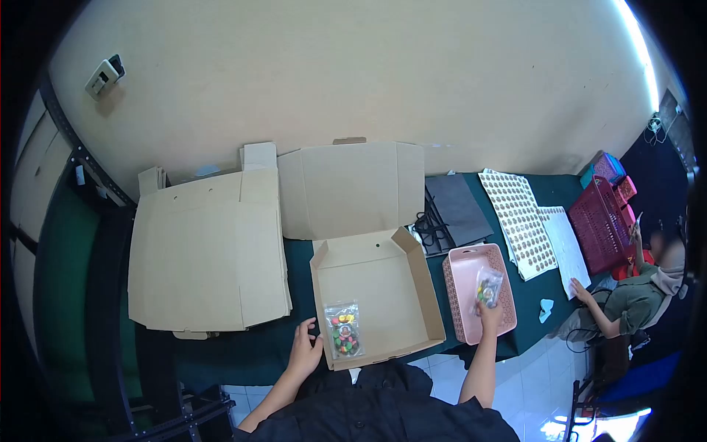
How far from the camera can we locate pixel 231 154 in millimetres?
573

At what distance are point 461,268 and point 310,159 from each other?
627mm

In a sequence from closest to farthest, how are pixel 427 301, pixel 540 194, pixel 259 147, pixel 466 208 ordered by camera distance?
1. pixel 259 147
2. pixel 427 301
3. pixel 466 208
4. pixel 540 194

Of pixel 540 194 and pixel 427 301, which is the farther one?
pixel 540 194

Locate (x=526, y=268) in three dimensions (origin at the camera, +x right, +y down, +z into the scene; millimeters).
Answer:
(695, 181, 724)

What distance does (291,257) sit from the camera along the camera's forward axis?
0.712m

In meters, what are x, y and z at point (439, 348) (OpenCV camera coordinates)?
(0.260, 0.396, 0.607)

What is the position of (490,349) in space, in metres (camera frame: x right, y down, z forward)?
(0.341, 0.321, 0.440)

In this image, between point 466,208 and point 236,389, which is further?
point 236,389

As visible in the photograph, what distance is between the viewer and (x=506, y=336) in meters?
0.640

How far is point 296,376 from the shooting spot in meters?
0.362

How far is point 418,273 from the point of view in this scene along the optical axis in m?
0.666

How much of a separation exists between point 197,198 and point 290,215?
305mm

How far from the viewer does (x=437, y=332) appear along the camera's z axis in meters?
0.581

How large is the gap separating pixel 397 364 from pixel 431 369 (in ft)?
3.199

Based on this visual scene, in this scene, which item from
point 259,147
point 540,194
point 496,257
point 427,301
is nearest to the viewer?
point 259,147

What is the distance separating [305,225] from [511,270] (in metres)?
0.790

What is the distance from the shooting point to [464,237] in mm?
748

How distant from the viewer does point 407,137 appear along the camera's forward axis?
27.44 inches

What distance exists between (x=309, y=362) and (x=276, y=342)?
20.6 cm

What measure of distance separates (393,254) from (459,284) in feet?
0.852

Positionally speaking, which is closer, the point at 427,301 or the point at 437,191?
the point at 427,301

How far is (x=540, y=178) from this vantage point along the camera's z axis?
1051 mm
